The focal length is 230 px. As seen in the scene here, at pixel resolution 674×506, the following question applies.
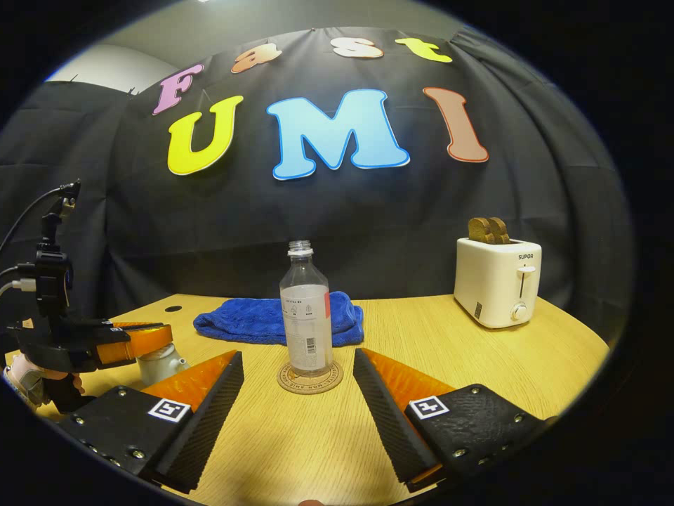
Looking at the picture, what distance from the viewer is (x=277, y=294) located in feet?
2.067

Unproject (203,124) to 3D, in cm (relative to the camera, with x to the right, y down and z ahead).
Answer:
(-44.5, -53.0, 57.0)

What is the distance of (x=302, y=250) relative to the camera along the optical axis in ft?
0.839

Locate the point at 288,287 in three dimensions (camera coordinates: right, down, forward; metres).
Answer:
(-0.054, 0.044, 0.248)

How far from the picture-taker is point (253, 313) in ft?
1.396

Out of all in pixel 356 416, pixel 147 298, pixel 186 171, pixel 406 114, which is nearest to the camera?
pixel 356 416

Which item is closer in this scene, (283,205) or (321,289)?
(321,289)

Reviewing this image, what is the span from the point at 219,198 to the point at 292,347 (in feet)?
1.833

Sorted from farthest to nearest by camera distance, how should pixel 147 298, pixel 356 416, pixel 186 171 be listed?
pixel 147 298
pixel 186 171
pixel 356 416

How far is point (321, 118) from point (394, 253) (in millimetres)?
459

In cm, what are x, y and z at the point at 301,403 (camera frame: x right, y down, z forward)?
(-3.3, 20.5, 21.3)

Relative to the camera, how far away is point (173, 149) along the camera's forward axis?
1.921 feet

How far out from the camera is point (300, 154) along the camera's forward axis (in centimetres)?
54.4

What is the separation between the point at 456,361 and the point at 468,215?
1.369 feet

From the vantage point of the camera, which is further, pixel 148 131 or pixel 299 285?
pixel 148 131

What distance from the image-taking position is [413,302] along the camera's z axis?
54.1cm

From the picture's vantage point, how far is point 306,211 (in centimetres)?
57.1

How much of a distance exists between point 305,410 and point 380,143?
62.9 cm

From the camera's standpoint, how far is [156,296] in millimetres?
707

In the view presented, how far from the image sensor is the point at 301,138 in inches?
21.16

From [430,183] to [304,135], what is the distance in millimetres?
360

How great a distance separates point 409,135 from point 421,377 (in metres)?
0.602
